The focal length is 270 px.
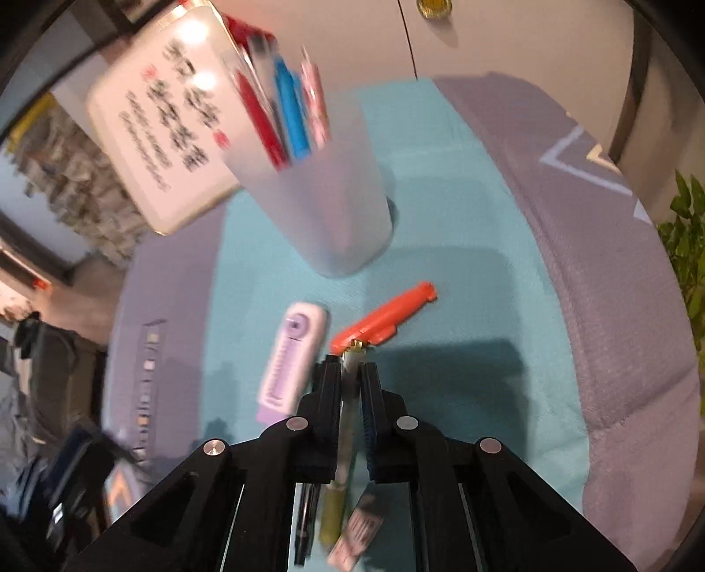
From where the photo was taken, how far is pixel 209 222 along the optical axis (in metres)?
0.252

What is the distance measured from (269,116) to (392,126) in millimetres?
162

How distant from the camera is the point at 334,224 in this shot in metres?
0.136

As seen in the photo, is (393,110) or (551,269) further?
(393,110)

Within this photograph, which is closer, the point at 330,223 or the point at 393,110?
the point at 330,223

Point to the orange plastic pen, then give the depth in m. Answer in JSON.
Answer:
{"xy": [384, 319], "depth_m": 0.150}

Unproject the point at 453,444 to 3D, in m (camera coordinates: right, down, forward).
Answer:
(0.033, 0.046, 0.074)

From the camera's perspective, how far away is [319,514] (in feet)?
0.396

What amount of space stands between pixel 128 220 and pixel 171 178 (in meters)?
0.979

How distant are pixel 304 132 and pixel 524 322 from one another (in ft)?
0.548

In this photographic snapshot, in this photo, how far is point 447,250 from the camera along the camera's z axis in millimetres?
167

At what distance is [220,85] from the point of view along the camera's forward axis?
7.23 inches

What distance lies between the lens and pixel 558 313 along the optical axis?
0.426 ft

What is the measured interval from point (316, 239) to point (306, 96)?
0.083m

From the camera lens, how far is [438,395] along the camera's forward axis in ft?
0.443

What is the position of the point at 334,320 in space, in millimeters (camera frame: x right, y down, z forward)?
(-10, 13, 170)

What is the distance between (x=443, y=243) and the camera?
0.170 meters

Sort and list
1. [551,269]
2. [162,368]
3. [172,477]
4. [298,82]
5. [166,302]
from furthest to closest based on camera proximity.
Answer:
[166,302]
[162,368]
[551,269]
[298,82]
[172,477]
